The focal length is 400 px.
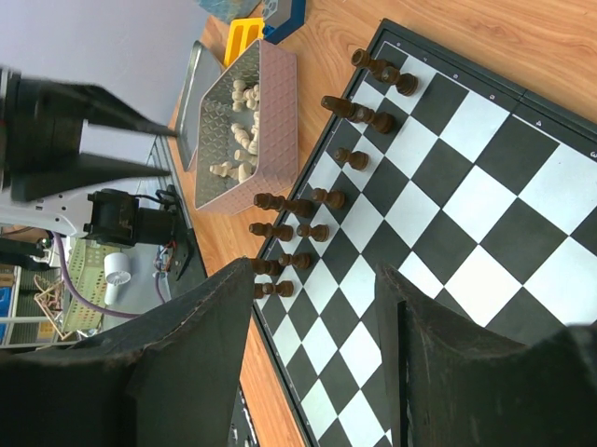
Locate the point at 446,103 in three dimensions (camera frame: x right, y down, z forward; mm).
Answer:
(102, -82, 266)

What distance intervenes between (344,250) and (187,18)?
67.6 cm

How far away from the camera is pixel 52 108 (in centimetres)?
28.1

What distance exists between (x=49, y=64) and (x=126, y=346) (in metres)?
0.88

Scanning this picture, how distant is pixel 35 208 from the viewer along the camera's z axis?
0.59 meters

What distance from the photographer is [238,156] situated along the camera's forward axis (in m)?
0.49

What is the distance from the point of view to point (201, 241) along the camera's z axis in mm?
645

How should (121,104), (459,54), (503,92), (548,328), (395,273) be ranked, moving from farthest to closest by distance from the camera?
(121,104), (459,54), (503,92), (548,328), (395,273)

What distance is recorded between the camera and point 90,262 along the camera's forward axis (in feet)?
3.29

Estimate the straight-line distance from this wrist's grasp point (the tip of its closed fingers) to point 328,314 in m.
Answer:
0.20

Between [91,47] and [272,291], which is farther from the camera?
[91,47]

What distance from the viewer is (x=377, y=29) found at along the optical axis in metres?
0.33

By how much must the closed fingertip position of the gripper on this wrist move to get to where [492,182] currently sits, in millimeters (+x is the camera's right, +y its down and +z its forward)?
(111, -42, 82)

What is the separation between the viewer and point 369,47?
0.34m

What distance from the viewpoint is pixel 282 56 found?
17.47 inches

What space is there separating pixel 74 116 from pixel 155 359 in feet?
0.94

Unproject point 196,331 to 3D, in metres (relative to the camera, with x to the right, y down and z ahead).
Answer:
(-0.022, 0.023, 0.087)

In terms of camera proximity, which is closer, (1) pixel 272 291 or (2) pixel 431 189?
(2) pixel 431 189

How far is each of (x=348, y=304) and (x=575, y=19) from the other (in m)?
0.24

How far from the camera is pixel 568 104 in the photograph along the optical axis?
0.719 feet

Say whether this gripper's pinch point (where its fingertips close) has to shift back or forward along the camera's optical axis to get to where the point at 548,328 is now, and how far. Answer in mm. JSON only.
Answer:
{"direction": "forward", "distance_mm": 46}

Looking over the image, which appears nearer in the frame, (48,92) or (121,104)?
(48,92)

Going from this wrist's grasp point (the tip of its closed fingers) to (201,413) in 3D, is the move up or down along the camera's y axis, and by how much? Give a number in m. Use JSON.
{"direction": "down", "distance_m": 0.025}

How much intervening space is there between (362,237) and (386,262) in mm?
34

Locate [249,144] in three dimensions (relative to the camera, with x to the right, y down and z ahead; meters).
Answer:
(-0.061, -0.100, 0.516)

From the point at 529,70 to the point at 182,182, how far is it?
24.65 inches

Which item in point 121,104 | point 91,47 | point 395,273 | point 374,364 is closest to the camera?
point 395,273
